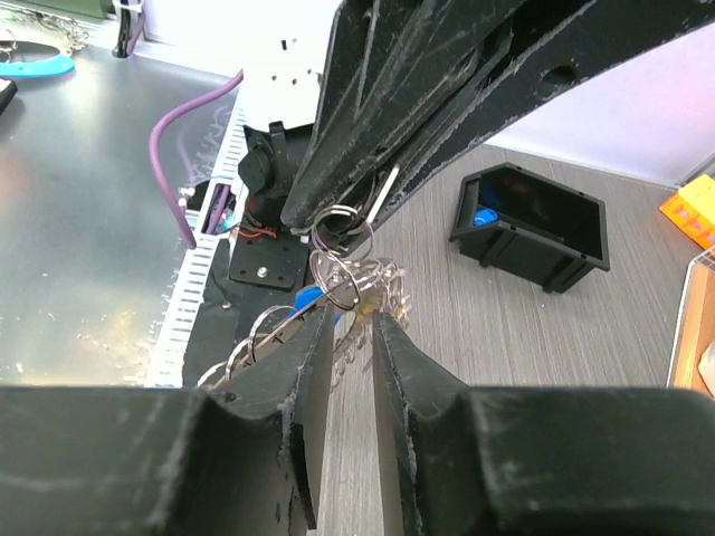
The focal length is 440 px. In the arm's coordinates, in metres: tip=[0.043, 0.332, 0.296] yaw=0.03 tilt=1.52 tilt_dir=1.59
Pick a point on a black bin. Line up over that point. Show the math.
Black bin: at (493, 229)
Where the gripper would land: (280, 480)
Error right in the image ≈ 0.206 m
Error up in the image ≈ 0.259 m
Image right, in the arm's axes = (cos(yaw), sin(yaw)) = (cos(0.03), sin(0.03)) = (1.000, 0.030)
Image up, in the arm's axes = (-sin(yaw), cos(yaw)) = (-0.030, 1.000)
Move = error right * image right + error up * image up = 0.206 * (1.000, 0.030) + 0.259 * (-0.030, 1.000) = (0.198, 0.265) m
New position = tip + move = (0.043, 0.332) + (0.198, 0.265) = (0.241, 0.597) m
Distance to move = sqrt(0.198^2 + 0.265^2) = 0.331 m
Lined up to begin with (within 0.02 m)? 0.331 >= 0.02, so no
